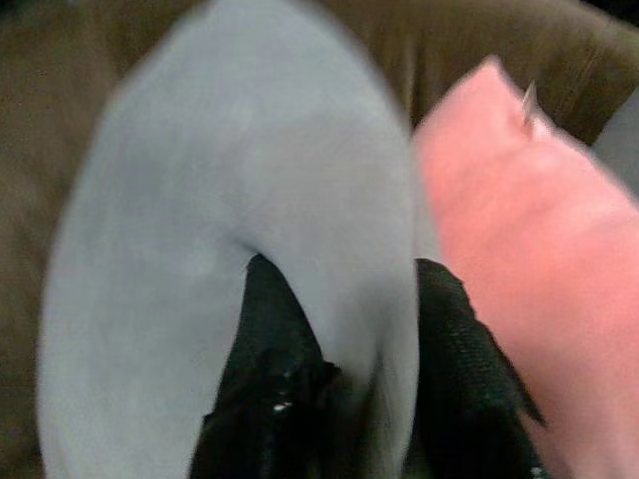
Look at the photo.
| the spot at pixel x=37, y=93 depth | 33.3 cm |
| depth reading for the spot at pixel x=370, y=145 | 7.7 cm |
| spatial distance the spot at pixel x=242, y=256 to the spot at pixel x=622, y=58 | 41.3 cm |
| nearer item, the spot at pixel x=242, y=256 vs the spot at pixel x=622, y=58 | the spot at pixel x=242, y=256 |
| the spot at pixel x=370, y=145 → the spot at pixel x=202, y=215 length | 4.5 cm |
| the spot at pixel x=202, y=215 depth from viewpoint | 9.9 cm |
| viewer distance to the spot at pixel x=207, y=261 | 9.9 cm |
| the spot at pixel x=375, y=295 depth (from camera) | 6.3 cm |
